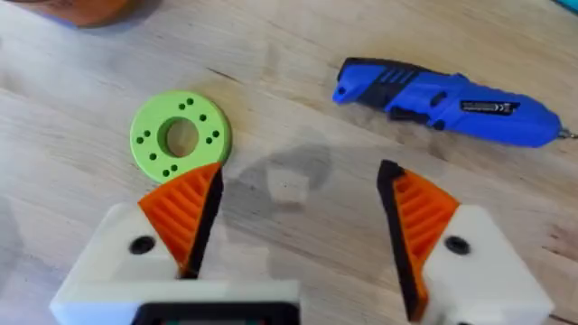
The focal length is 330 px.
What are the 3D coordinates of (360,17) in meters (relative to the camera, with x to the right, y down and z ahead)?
(0.067, -0.139, 0.328)

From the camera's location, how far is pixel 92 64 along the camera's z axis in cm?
32.2

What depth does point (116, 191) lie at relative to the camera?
31.7cm

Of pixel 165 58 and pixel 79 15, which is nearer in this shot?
pixel 79 15

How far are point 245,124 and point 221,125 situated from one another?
1.06 inches

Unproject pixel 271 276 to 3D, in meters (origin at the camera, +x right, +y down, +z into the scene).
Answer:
(-0.021, 0.114, 0.316)

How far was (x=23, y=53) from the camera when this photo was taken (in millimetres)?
322

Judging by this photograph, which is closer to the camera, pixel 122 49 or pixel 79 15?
pixel 79 15

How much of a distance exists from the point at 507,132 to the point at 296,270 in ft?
0.741

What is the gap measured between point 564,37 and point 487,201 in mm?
183

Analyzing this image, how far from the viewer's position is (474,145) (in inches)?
12.73

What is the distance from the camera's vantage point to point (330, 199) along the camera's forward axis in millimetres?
320

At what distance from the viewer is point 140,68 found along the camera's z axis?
323 millimetres

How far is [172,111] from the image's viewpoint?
11.90 inches

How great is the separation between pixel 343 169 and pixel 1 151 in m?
0.330

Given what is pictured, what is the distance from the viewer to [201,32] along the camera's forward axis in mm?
325

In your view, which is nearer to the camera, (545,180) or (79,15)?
(79,15)

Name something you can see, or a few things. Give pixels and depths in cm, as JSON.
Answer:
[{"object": "blue screwdriver", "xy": [452, 94], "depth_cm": 28.0}]
